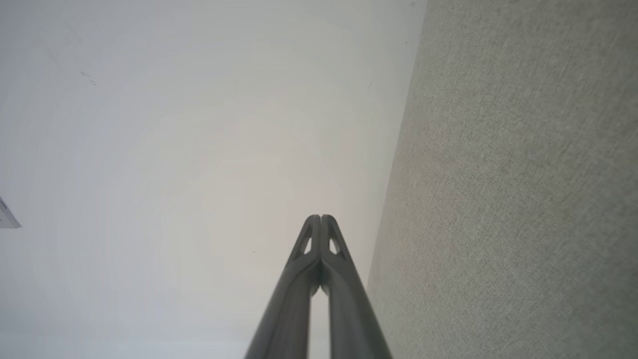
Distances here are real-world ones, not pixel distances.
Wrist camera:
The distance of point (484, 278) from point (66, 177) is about 76.1 centimeters.
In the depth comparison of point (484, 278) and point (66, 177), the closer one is point (484, 278).
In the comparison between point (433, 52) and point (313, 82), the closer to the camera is point (433, 52).
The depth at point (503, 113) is 15.9 centimeters.
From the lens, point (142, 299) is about 69.5 centimeters away.
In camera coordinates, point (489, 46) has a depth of 17.1 centimeters.
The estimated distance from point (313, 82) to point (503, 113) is 39.0 centimeters.
